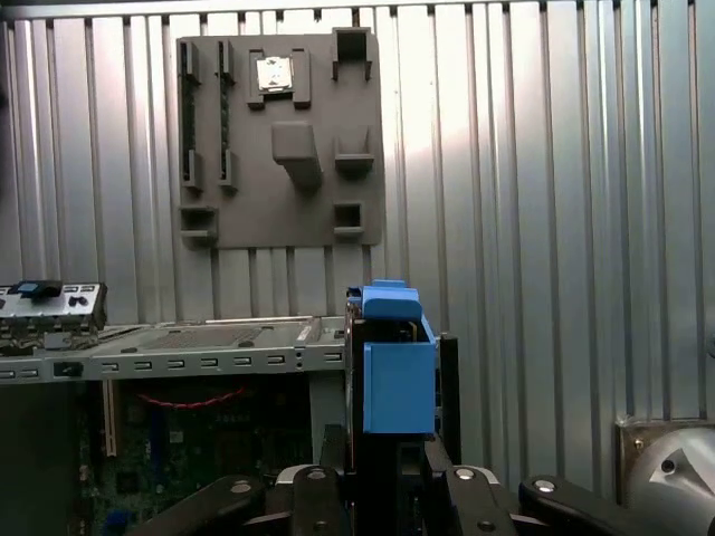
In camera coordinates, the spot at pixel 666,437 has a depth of 46 cm.
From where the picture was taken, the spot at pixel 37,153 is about 46 cm away.
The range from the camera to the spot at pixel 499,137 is 47 cm.
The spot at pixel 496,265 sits 47 cm from the camera.
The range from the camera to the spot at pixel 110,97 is 46 cm.
